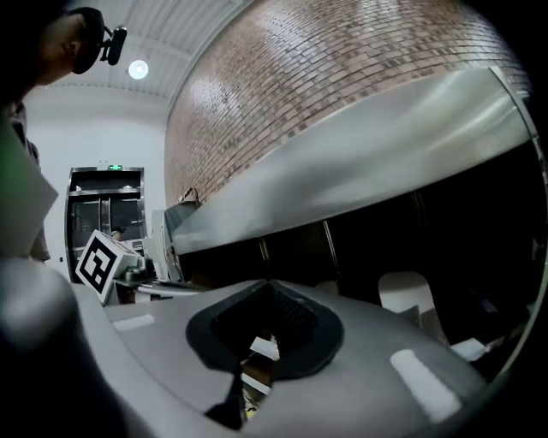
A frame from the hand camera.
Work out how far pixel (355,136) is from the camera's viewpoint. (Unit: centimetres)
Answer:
7.5cm
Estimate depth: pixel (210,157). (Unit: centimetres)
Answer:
116.4cm
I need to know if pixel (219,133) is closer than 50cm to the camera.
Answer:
No
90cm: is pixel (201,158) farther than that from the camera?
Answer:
Yes
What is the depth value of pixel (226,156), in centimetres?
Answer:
99.9cm
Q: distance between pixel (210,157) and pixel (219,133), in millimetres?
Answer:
263mm
